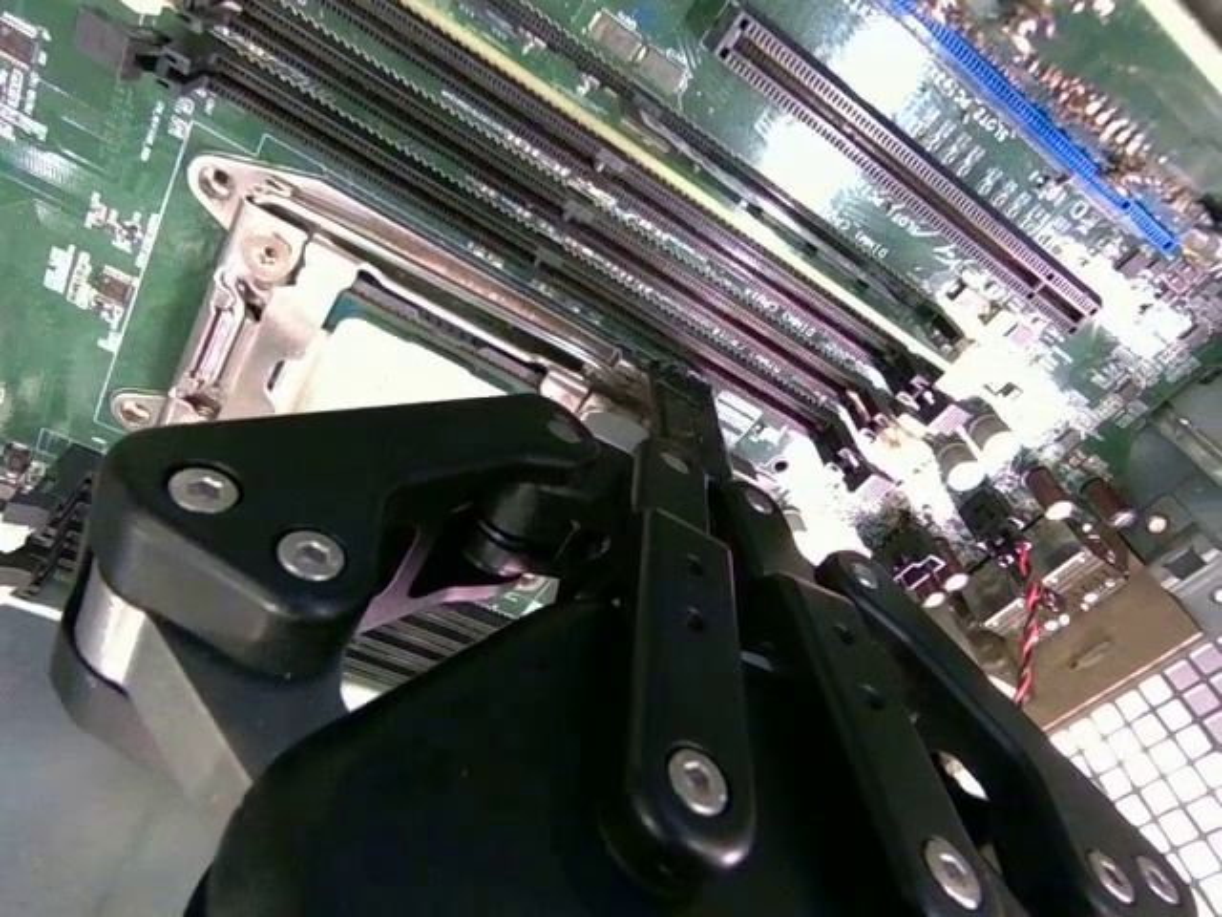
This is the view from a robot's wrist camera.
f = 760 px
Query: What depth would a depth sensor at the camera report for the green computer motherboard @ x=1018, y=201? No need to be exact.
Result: 14 cm
